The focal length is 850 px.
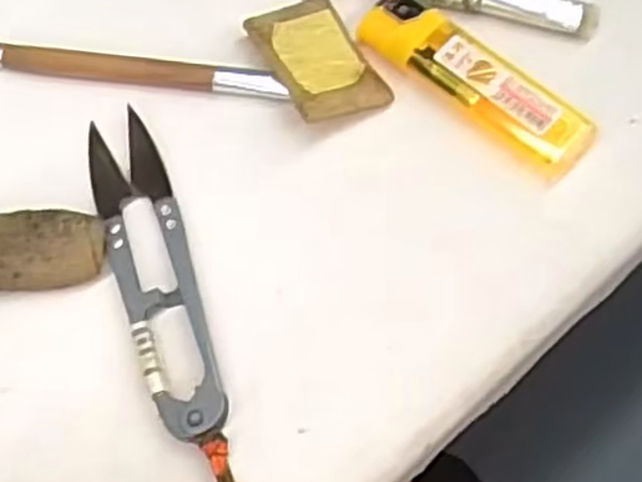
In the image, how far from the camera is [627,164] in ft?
0.856

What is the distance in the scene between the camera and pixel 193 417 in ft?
0.735

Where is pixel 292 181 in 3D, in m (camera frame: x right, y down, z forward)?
(-0.009, -0.018, 0.258)

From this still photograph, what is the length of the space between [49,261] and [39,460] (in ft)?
0.174

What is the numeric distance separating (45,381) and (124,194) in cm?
5.9

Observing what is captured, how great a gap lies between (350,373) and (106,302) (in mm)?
71

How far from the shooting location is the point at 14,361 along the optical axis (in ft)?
0.780

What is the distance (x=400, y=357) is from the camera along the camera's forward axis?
0.788ft

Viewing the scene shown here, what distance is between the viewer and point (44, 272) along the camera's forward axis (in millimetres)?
238

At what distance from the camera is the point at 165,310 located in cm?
24.3

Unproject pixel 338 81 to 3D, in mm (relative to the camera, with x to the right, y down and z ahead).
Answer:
(5, -49, 260)

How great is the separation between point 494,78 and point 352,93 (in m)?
0.044

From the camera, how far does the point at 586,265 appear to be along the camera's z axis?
0.247m

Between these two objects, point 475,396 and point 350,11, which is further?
point 350,11

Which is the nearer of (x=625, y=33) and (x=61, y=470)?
(x=61, y=470)

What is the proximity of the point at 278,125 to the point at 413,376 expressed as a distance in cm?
8.7

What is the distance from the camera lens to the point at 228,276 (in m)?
0.247

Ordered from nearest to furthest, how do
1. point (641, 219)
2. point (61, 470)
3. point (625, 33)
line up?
point (61, 470) < point (641, 219) < point (625, 33)

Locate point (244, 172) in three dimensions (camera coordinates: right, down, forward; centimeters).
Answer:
(-2.3, -2.1, 25.9)

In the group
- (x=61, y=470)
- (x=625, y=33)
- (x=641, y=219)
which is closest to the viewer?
(x=61, y=470)

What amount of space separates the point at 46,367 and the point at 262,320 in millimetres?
61

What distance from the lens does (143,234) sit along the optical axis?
250 mm

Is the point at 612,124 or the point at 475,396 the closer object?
the point at 475,396
